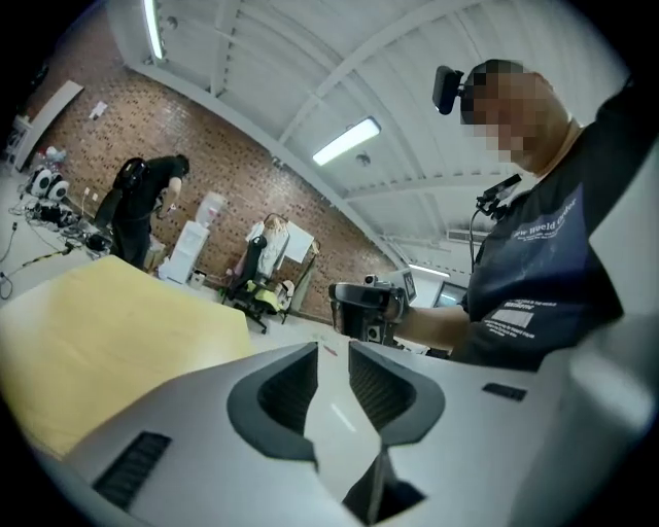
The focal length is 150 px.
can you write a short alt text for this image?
fisheye view from a gripper showing a person in a dark printed t-shirt close by and another person in black bending over in the background.

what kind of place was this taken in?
it's an indoor workspace with a brick wall, a white beamed ceiling and long bright lights.

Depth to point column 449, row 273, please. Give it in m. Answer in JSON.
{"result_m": 3.68}

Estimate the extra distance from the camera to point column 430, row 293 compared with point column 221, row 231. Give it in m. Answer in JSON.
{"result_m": 2.06}

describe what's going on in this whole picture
a wide fisheye camera looks out past a gripper's two dark jaws, with a person in a dark printed t-shirt and head-mounted gear on the right holding a black device. on the left, someone dressed in black leans over near some cables and clutter. there's also a yellow surface in the foreground and an office chair further back.

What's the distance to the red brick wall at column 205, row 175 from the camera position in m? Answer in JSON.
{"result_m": 1.74}

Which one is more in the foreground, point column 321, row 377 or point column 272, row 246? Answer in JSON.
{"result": "point column 321, row 377"}

